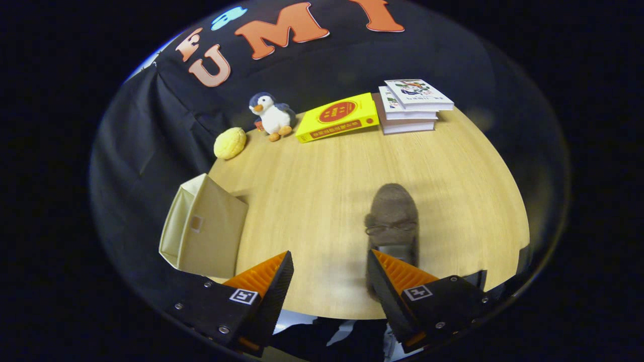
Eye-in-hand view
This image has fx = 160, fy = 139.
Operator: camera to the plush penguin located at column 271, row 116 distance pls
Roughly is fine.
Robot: The distance between the lens and the plush penguin located at column 271, row 116 is 0.54 m.
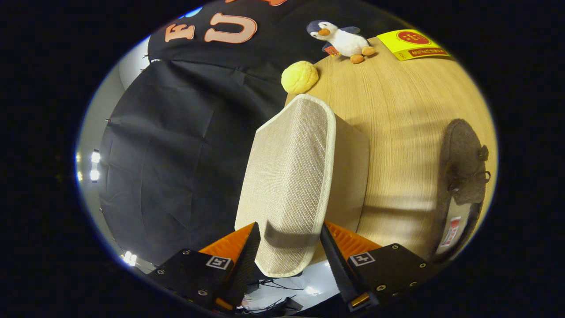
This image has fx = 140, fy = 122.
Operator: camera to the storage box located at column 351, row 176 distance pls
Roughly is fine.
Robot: The distance between the lens and the storage box located at column 351, row 176 is 0.21 m.
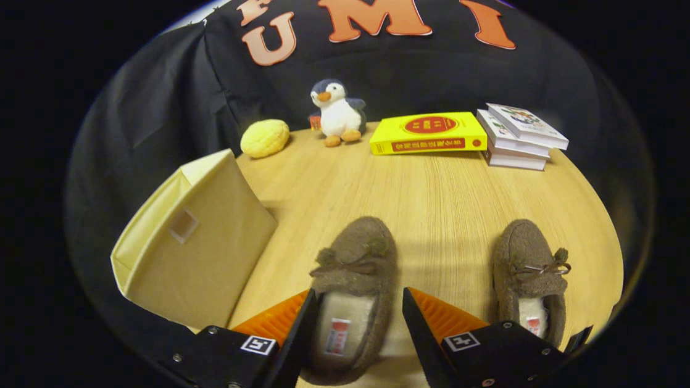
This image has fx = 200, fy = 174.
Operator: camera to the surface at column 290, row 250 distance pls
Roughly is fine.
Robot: The distance between the lens and the surface at column 290, row 250 is 0.30 m.
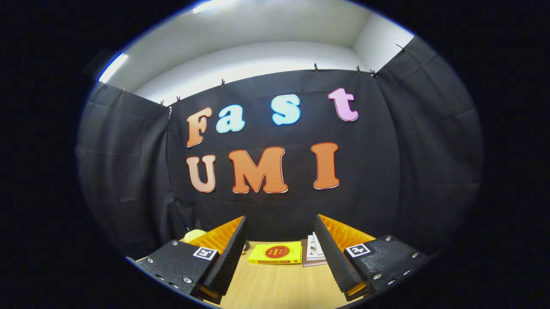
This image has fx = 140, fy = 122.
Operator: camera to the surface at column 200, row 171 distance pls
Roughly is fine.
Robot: The distance between the lens and the surface at column 200, row 171 is 0.93 m.
